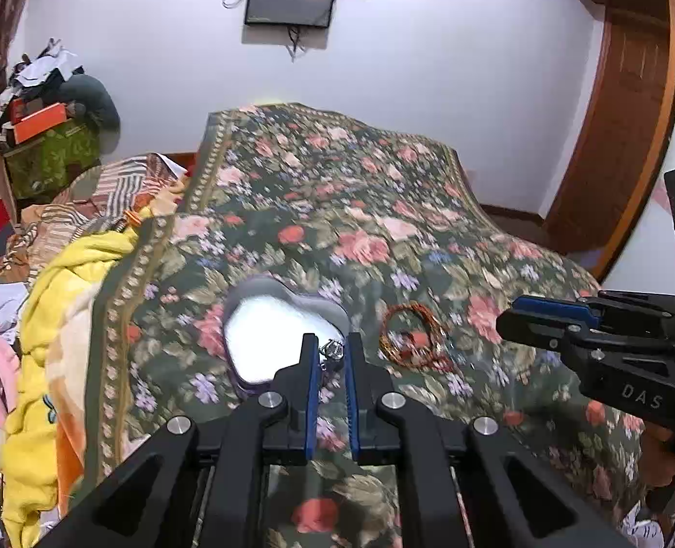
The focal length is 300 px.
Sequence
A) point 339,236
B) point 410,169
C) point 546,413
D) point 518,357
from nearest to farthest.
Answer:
point 546,413 → point 518,357 → point 339,236 → point 410,169

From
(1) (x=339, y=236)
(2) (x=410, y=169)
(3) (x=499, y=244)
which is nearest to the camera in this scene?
(1) (x=339, y=236)

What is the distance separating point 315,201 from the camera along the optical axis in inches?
17.37

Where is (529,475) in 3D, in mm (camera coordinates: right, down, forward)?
(45, 47, 47)

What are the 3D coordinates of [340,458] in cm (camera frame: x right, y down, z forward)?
(0.3, 12.3, 17.2)

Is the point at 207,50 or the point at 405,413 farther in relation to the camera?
the point at 207,50

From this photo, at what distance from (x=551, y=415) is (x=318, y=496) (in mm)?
212

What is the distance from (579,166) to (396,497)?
237.2 centimetres

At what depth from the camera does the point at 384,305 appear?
280mm

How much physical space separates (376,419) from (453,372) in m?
0.20

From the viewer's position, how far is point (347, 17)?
1.05 metres

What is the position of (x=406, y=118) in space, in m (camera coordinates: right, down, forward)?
(0.390, -0.865, 1.473)

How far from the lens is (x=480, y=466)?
0.06 metres

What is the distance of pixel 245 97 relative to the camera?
49.77 inches

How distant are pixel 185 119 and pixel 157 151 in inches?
9.99

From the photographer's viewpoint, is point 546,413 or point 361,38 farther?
point 361,38

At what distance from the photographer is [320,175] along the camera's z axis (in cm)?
63.0

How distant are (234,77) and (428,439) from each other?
63.01 inches

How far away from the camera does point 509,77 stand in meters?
1.31

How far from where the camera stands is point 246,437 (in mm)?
63

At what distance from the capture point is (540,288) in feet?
0.97

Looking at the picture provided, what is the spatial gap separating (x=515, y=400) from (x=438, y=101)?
1662mm
